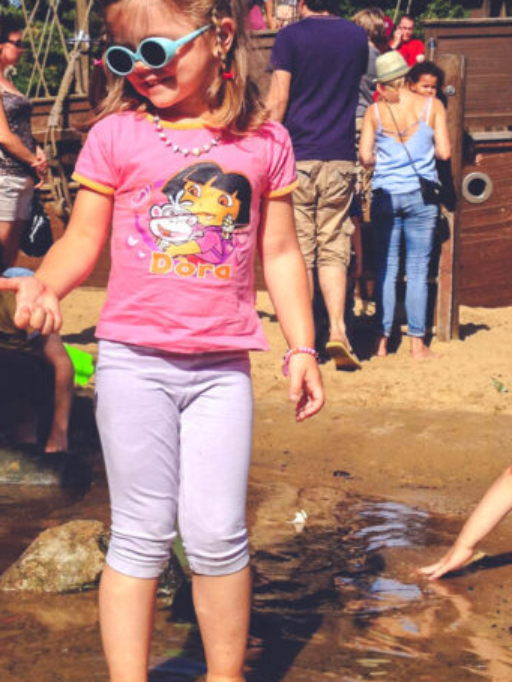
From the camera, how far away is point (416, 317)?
7926 millimetres

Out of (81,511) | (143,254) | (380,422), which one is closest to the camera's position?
(143,254)

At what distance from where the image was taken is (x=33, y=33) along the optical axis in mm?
21614

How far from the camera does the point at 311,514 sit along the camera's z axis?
206 inches

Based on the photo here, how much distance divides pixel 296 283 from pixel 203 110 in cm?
48

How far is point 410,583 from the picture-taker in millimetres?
4346

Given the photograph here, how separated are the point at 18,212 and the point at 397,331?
8.58ft

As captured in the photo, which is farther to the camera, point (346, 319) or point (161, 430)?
point (346, 319)

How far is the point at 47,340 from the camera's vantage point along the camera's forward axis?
5.62 metres

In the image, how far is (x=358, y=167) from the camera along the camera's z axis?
803 cm

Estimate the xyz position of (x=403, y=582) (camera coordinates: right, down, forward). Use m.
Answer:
(0.47, 0.77, 4.37)

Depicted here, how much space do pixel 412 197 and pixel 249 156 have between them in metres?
5.02

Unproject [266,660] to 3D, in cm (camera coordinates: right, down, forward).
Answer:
(3, 86, 368)

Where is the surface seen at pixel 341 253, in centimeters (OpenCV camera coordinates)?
(51, -52, 779)

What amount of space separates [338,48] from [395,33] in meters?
4.09

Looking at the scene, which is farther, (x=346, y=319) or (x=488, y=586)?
(x=346, y=319)

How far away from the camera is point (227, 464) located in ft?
10.1

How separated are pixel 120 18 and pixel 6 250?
15.5 feet

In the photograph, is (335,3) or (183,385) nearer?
(183,385)

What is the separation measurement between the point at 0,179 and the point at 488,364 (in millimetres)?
3007

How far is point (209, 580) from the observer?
3134mm

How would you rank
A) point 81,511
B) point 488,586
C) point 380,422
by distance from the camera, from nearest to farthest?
point 488,586, point 81,511, point 380,422

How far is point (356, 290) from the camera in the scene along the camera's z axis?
9.55m
